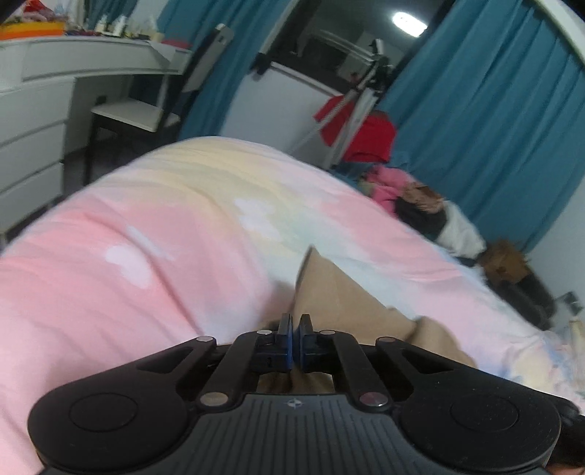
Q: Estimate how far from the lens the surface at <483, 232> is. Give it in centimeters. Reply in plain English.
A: It's 152.2 cm away.
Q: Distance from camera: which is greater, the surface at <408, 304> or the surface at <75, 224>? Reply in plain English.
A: My answer is the surface at <408, 304>.
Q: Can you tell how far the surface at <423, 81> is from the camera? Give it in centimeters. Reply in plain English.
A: The surface at <423, 81> sits about 114.7 cm away.
